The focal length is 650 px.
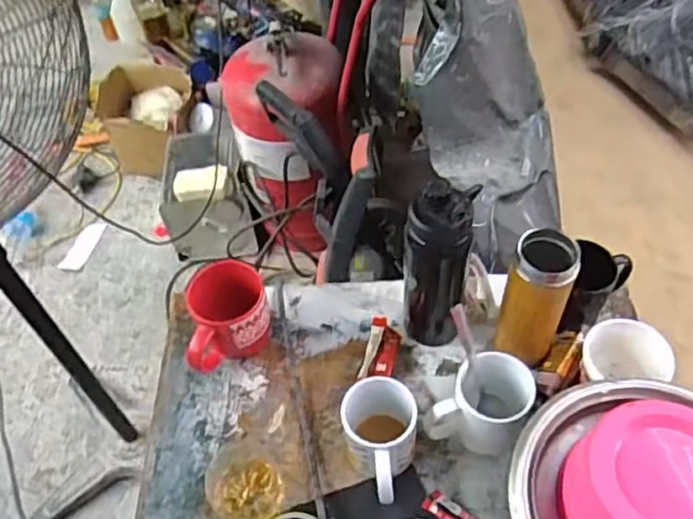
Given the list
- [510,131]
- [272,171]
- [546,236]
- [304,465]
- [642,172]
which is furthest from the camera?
[642,172]

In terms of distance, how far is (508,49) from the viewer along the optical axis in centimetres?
103.2

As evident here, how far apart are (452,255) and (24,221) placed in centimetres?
170.3

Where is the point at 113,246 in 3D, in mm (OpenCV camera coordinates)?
(-723, -40, 2024)

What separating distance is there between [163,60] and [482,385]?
1.895 metres

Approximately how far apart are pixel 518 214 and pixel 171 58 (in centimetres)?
163.4

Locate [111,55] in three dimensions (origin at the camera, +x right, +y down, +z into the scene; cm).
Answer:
(-95.1, -82.5, 264.3)

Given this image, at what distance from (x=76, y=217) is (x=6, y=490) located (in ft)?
2.849

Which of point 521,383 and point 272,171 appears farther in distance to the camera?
point 272,171

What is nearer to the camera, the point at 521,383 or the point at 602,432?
the point at 602,432

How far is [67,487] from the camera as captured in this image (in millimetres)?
1511

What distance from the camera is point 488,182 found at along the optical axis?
3.435 feet

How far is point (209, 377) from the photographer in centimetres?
82.6

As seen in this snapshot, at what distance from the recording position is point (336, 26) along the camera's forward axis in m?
1.614

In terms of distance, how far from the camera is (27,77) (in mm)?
2576

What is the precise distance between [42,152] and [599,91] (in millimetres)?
2028

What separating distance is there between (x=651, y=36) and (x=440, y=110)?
4.845 ft

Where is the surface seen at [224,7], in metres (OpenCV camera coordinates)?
(-0.452, -0.933, 2.412)

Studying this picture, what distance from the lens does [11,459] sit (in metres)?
1.567

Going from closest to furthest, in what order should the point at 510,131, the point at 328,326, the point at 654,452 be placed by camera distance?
the point at 654,452, the point at 328,326, the point at 510,131

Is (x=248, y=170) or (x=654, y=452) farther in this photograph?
(x=248, y=170)

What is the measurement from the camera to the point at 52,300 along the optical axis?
1.901m

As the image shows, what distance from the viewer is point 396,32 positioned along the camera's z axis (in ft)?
4.809
